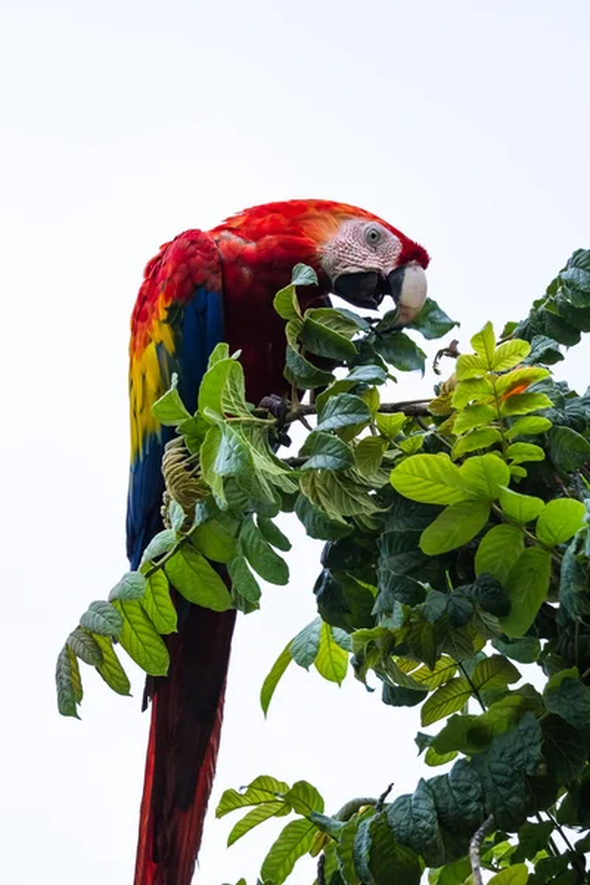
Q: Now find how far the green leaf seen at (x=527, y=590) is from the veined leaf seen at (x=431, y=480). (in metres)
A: approx. 0.13 m
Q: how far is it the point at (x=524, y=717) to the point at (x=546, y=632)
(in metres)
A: approx. 0.10 m
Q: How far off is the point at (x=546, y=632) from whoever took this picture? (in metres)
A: approx. 1.60 m
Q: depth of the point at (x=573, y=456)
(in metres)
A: approx. 1.58 m
